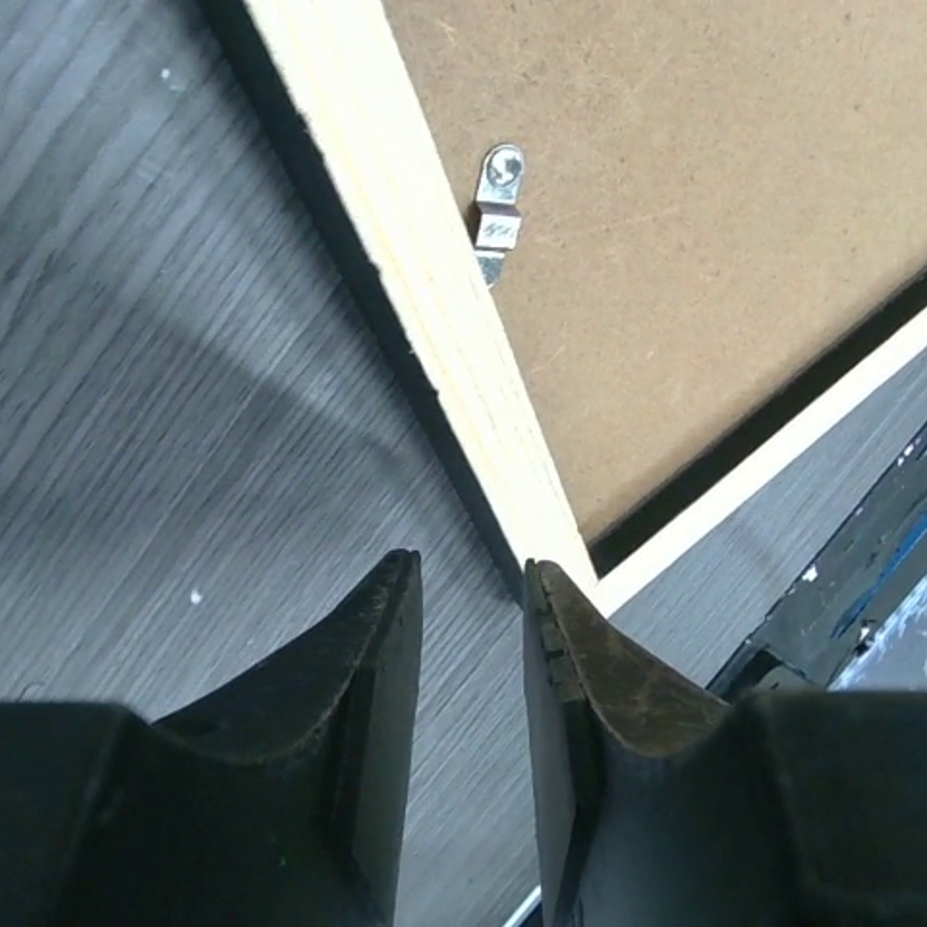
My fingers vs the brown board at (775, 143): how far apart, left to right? right by 6.0 cm
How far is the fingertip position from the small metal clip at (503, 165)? 6.8 cm
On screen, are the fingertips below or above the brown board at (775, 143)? below
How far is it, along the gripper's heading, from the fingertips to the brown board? 7.1 cm
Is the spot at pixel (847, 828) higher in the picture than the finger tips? no
